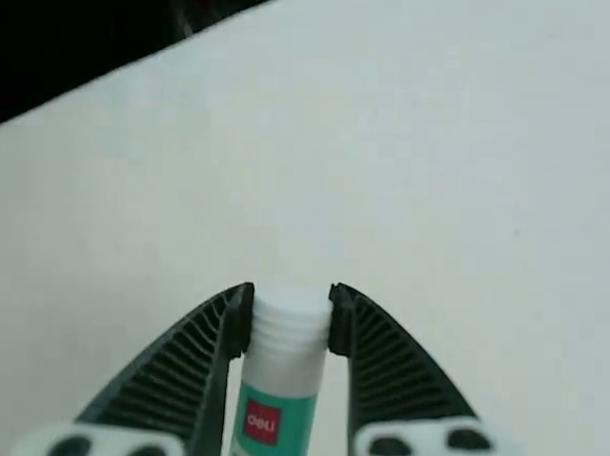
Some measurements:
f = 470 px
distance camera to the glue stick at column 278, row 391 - 0.128 metres.
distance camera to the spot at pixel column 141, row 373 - 0.095 metres.
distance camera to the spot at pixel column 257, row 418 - 0.130 metres.
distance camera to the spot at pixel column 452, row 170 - 0.335 metres.
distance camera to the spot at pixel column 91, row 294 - 0.323 metres.
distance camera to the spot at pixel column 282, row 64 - 0.364 metres.
